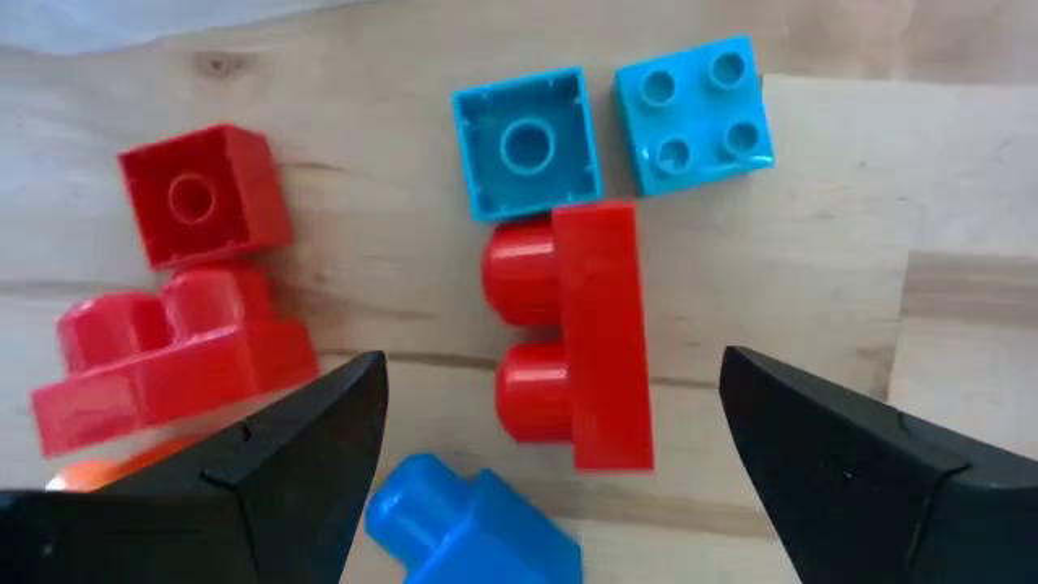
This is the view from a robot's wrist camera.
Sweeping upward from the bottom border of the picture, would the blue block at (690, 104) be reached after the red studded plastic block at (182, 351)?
yes
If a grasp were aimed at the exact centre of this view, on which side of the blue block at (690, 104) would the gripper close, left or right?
left
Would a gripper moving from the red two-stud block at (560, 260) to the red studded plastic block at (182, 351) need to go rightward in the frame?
no
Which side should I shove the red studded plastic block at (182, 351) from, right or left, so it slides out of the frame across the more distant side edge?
left
